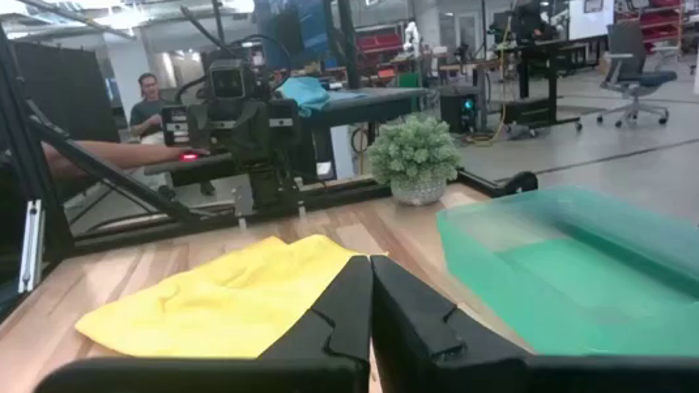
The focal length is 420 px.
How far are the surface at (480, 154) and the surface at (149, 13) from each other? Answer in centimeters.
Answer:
319.1 centimeters
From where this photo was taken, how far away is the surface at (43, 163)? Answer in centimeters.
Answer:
61.4 centimeters
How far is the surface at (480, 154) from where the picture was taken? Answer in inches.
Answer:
143.6 inches
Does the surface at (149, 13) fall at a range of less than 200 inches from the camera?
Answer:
yep
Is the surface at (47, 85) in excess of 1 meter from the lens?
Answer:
yep
